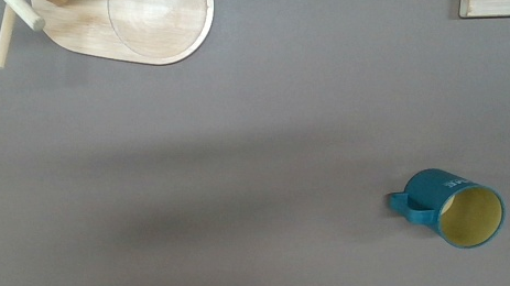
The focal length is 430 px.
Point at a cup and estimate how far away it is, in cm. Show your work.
Position in the image: (462, 209)
Endpoints: (434, 230), (462, 179)
Size in the image = √((462 − 434)² + (230 − 179)²) = 58 px
Actual size ≈ 7.1 cm
Distance = focal length × actual size / size in the image = 430 × 7.1 / 58 = 52.6 cm
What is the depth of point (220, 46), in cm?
53.0
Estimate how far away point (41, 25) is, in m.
0.267
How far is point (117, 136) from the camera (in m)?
0.553
